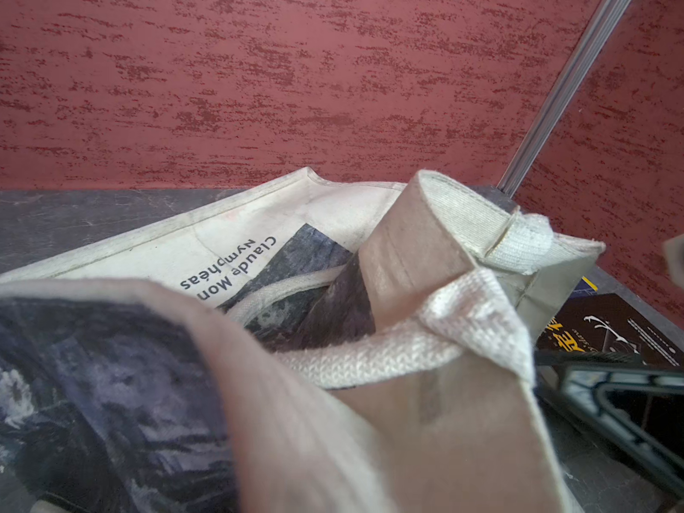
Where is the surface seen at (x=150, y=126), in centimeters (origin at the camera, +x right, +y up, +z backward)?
(-31.3, 19.8, -44.7)

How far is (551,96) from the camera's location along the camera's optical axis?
2.280 ft

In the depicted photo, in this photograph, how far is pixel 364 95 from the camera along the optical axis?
537mm

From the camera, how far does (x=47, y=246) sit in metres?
0.35

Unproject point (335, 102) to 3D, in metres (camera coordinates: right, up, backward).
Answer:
(-0.014, 0.265, -0.527)

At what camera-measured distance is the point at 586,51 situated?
63.4 centimetres

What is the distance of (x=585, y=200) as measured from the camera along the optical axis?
26.76 inches

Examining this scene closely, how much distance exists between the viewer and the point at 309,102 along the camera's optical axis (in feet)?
1.68

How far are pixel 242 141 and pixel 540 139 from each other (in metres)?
0.71

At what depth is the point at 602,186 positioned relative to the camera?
0.65 metres

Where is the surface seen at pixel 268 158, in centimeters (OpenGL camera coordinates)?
(-14.4, 17.8, -55.0)

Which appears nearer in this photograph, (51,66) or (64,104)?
(51,66)

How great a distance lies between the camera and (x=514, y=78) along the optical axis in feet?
2.08

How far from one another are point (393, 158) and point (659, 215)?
49.7cm

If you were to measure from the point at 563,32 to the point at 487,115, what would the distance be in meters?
0.18

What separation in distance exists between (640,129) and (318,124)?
61.5cm

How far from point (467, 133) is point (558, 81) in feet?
0.74

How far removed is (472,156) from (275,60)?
1.677 ft

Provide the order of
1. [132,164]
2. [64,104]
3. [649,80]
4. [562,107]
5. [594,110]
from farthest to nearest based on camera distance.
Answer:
[562,107] → [594,110] → [649,80] → [132,164] → [64,104]

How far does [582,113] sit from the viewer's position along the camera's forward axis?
0.67 meters

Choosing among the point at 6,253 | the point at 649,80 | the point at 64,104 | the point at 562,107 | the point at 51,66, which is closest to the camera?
the point at 6,253

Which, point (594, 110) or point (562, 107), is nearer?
point (594, 110)

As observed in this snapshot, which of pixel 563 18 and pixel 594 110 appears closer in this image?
pixel 563 18
